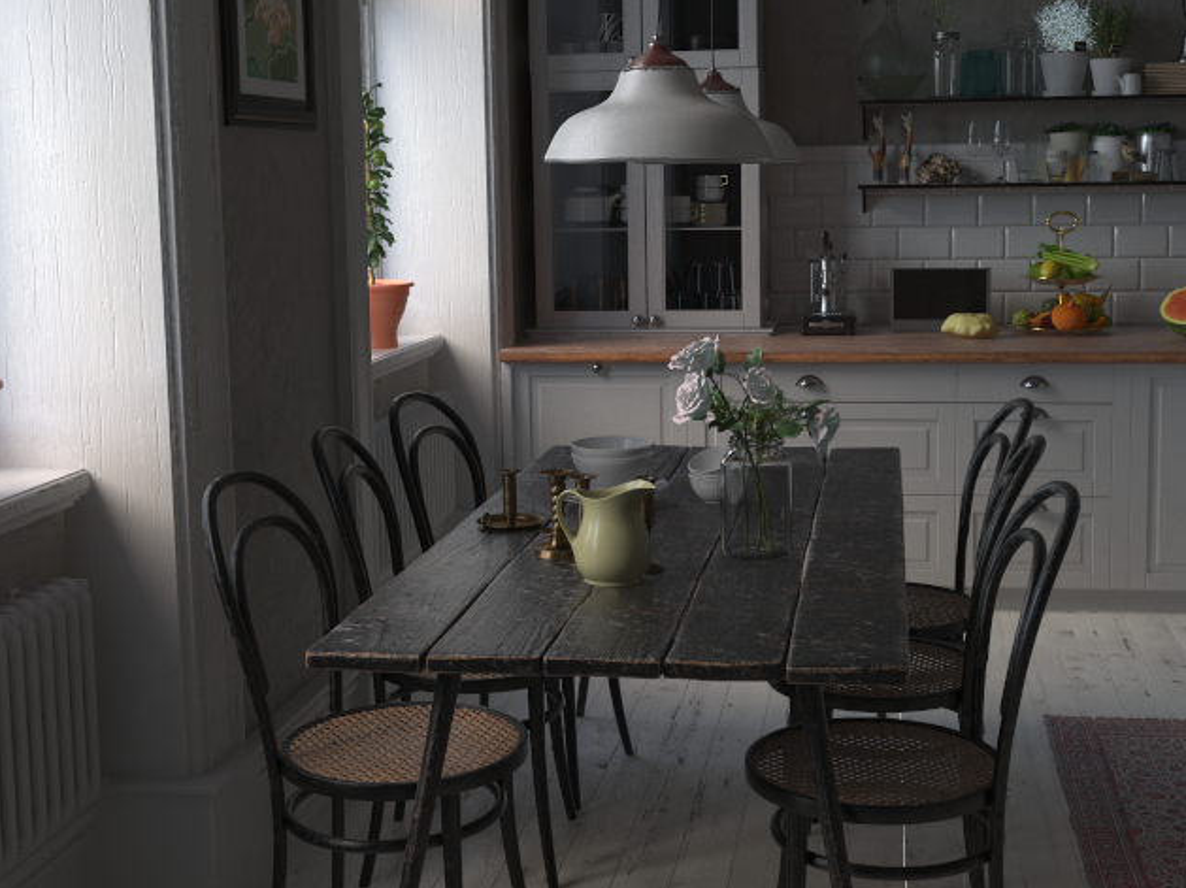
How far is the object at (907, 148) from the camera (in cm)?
599.8
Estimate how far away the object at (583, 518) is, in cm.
303.8
